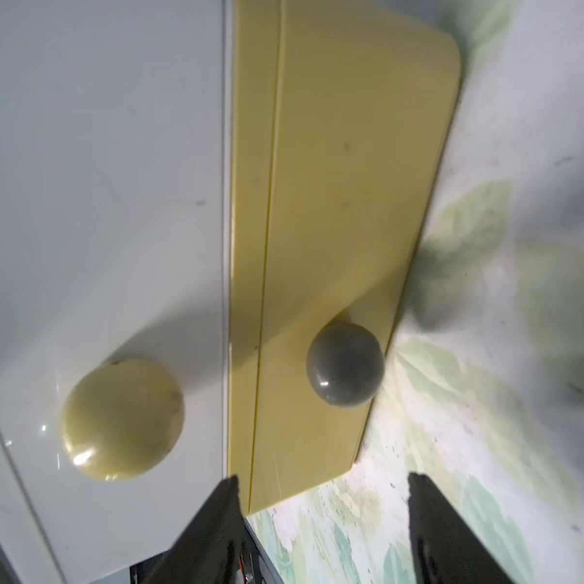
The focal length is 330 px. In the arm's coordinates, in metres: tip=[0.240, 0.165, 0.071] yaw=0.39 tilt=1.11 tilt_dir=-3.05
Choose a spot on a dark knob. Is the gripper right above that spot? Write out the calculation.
Dark knob: pixel (345, 372)
Spot straight below the gripper: (461, 434)
Gap right in the picture ≈ -0.016 m
Gap up in the picture ≈ 0.024 m
Picture right, in the arm's axes = (cos(yaw), sin(yaw)) = (cos(0.39), sin(0.39)) = (0.925, 0.380)
Picture up, in the arm's axes = (-sin(yaw), cos(yaw)) = (-0.380, 0.925)
Move = gap right * picture right + gap up * picture up = -0.016 * (0.925, 0.380) + 0.024 * (-0.380, 0.925) = (-0.024, 0.016) m
Target = tip + move = (0.240, 0.165) + (-0.024, 0.016) = (0.216, 0.181) m
Length of the move = sqrt((-0.024)^2 + 0.016^2) = 0.029 m
Lined up (within 0.02 m)? 0.029 >= 0.02, so no
